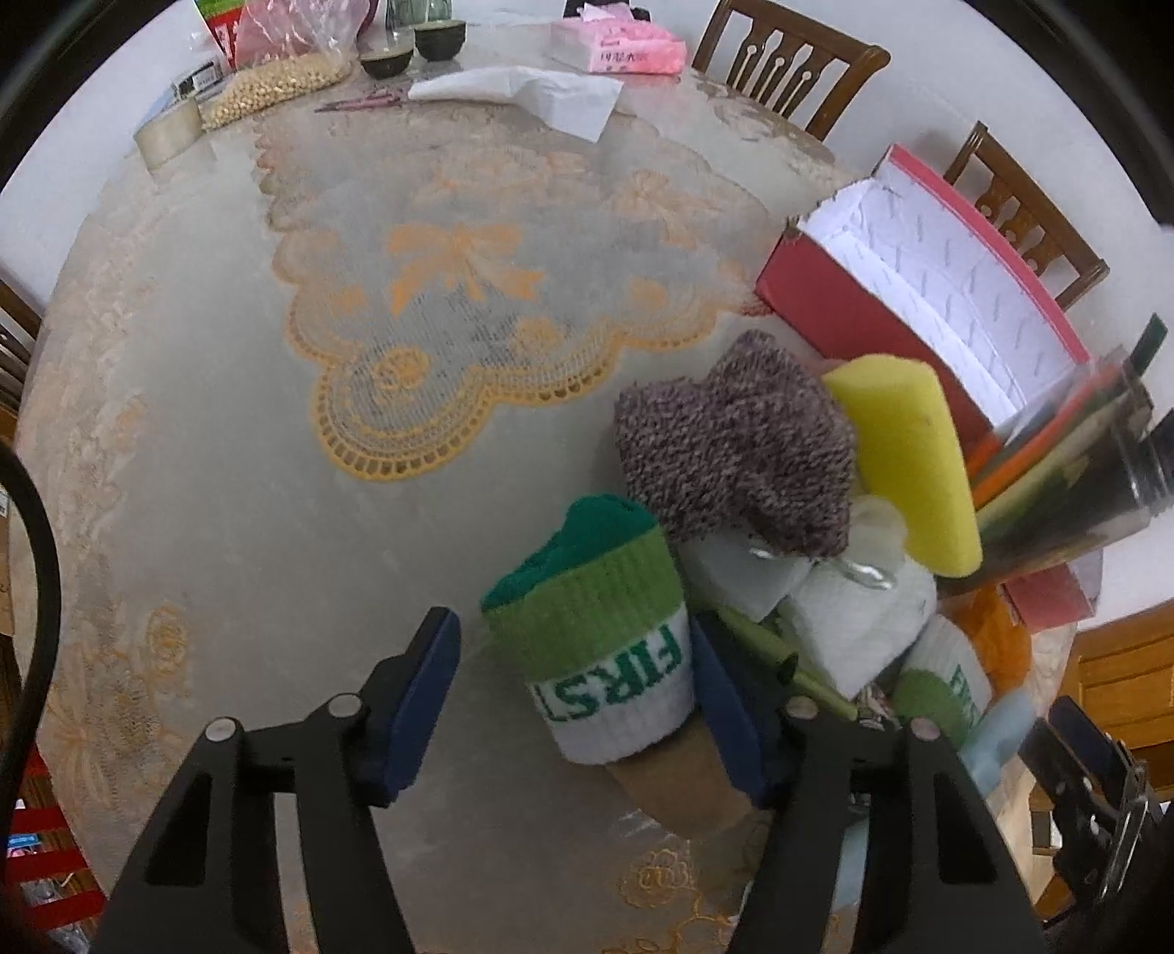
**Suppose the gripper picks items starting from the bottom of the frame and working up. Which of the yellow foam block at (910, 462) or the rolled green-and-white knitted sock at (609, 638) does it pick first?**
The rolled green-and-white knitted sock.

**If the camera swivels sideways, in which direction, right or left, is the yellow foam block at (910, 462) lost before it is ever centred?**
Left.

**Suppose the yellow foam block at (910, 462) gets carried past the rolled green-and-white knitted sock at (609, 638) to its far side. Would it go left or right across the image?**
Left.

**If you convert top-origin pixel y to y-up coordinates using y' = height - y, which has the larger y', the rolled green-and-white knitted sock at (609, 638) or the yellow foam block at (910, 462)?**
The yellow foam block.

